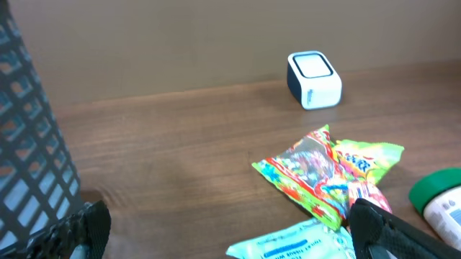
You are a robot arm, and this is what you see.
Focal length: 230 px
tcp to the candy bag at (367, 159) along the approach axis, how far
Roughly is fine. 20 cm.
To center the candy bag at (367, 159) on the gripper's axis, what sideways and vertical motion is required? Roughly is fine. Right 19 cm, then down 10 cm.
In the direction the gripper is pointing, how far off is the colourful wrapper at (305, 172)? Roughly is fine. 19 cm.
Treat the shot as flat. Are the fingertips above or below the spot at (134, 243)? Above.
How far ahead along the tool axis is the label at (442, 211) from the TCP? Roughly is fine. 11 cm.
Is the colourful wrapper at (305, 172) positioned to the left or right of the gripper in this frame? Right.
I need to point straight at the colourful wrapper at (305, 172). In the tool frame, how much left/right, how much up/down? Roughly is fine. Right 10 cm, then down 12 cm.
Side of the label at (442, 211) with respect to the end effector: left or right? Right.
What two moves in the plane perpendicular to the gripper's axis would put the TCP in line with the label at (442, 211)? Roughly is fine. Right 22 cm, then down 11 cm.
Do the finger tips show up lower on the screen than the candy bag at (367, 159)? Yes.
